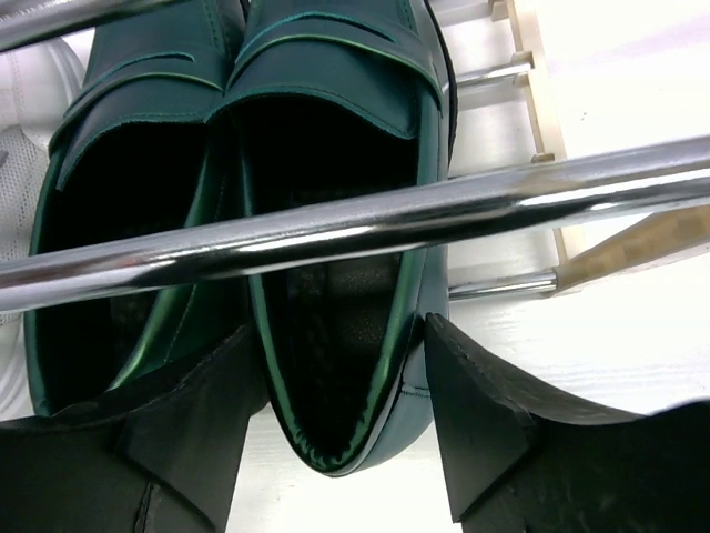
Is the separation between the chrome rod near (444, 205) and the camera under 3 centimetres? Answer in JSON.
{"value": false}
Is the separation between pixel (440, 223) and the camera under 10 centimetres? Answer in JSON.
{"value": true}
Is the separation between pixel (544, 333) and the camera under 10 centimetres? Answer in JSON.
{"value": false}
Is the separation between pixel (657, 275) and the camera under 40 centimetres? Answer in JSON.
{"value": true}
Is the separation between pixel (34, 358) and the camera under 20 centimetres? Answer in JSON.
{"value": true}
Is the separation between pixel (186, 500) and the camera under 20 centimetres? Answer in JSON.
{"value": true}
